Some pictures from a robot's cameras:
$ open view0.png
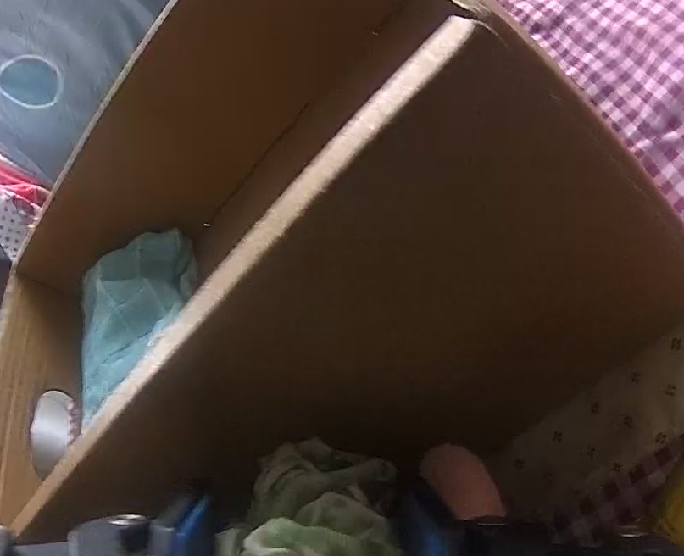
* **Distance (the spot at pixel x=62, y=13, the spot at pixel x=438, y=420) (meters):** 1.8
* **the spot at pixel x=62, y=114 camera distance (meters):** 1.8
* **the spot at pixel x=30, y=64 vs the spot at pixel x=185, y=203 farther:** spot at pixel x=30, y=64
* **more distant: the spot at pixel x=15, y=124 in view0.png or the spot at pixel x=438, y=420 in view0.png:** spot at pixel x=15, y=124 in view0.png
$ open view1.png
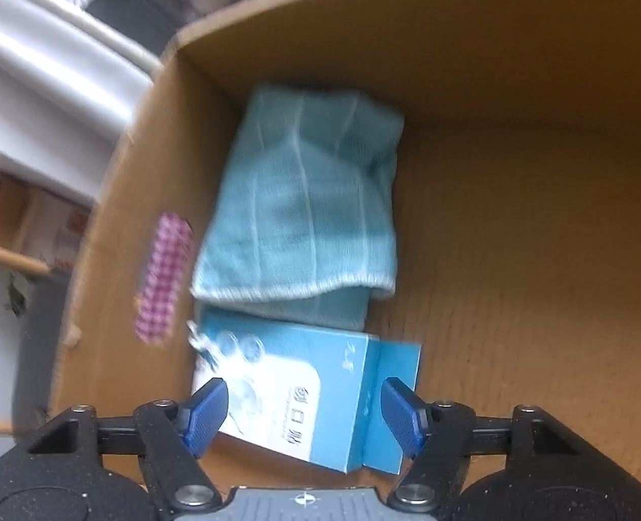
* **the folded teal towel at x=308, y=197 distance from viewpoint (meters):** 0.2
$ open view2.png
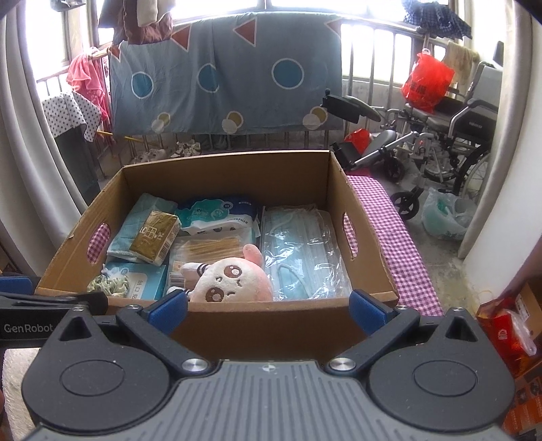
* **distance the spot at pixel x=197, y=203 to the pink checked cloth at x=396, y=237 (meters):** 0.3
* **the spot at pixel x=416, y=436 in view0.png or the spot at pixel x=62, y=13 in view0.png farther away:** spot at pixel x=62, y=13 in view0.png
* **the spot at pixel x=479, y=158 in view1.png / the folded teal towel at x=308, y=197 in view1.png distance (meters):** 0.1
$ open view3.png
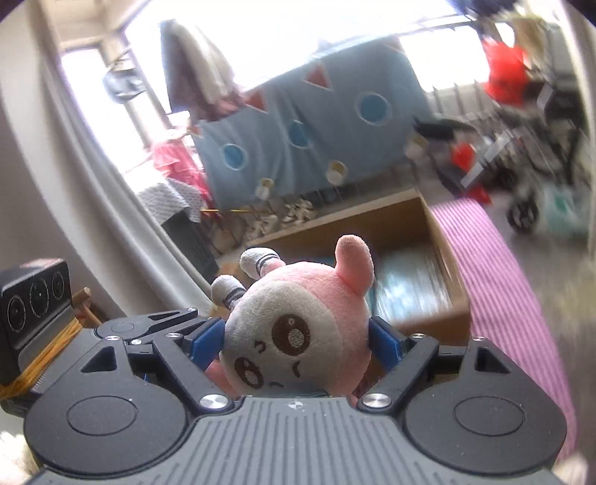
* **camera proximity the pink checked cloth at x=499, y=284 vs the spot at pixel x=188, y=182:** pink checked cloth at x=499, y=284
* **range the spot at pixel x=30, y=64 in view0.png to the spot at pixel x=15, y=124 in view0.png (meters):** 0.2
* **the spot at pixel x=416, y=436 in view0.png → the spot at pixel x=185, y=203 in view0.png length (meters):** 0.3
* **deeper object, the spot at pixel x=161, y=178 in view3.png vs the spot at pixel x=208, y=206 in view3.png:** spot at pixel x=208, y=206 in view3.png
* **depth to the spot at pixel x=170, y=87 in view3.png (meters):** 1.1
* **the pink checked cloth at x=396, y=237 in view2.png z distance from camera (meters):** 0.4
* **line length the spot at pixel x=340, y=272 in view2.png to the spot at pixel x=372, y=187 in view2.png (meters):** 0.3
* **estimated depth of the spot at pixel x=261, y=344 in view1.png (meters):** 0.2
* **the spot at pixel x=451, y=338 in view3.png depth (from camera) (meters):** 0.3
